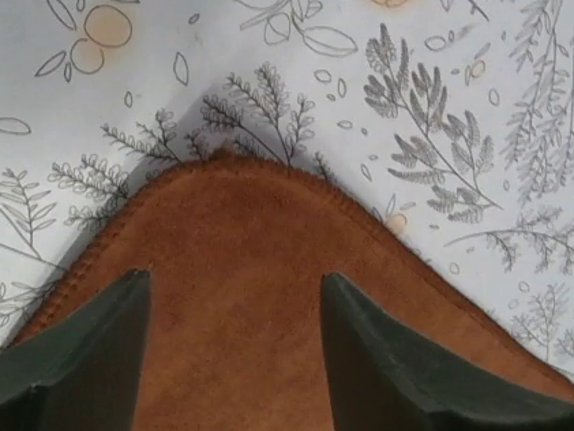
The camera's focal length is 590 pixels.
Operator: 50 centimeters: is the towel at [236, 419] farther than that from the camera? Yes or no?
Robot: No.
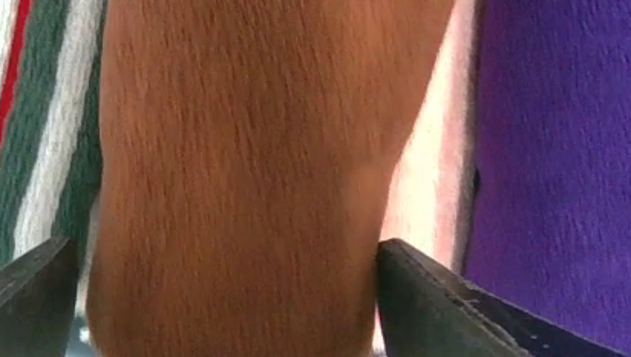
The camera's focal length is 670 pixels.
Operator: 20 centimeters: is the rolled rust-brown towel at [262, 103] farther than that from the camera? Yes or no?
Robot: No.
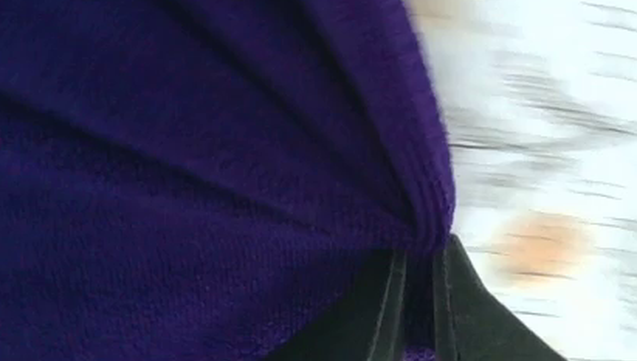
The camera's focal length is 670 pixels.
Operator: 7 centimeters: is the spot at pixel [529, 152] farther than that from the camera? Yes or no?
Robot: Yes.
